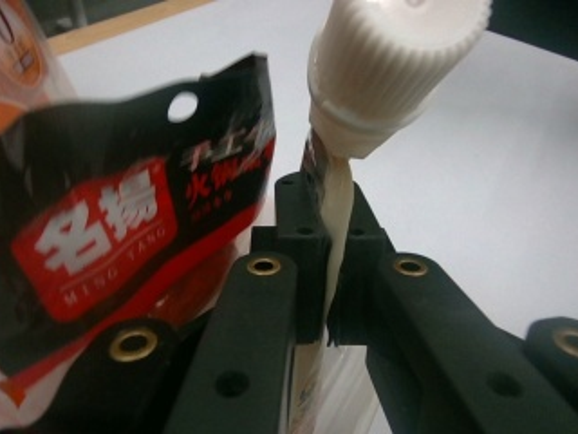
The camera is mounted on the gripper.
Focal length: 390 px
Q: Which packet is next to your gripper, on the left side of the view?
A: A black and red packet
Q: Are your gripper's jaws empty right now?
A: No, they are holding an item with a white cap.
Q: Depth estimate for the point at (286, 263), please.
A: approx. 0.077m
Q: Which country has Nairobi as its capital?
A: Kenya
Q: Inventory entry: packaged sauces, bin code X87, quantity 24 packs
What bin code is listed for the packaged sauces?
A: The bin code listed is X87.
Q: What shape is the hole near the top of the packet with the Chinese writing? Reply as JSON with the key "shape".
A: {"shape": "oval"}
